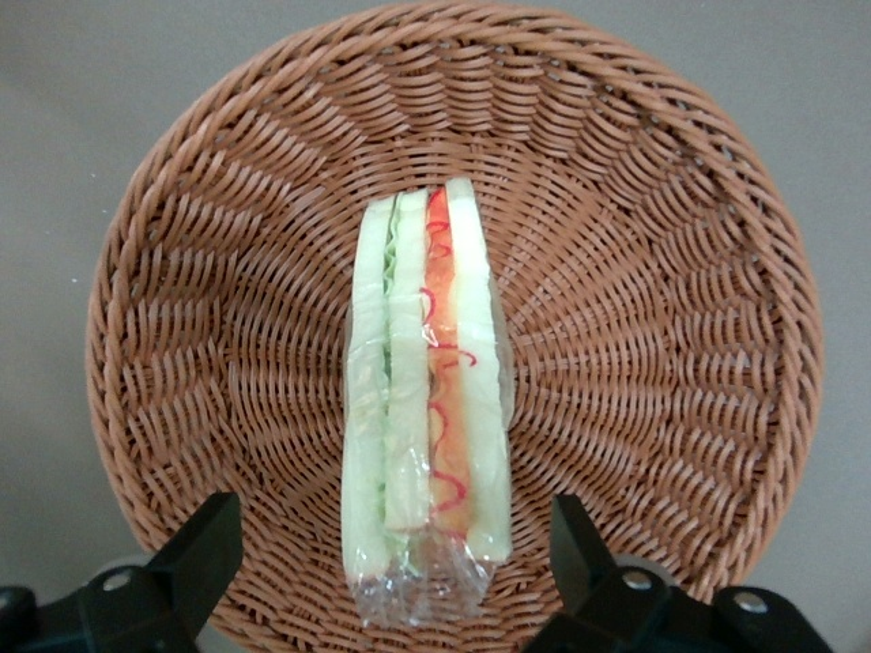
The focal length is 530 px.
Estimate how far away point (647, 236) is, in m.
0.24
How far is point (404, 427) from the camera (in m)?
0.15
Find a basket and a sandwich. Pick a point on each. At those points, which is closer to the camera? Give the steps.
Basket: pixel (653, 272), depth ≈ 24.2 cm
Sandwich: pixel (423, 408), depth ≈ 15.8 cm
Depths: 15.8 < 24.2
Closer to the camera: sandwich
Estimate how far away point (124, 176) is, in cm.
25.5
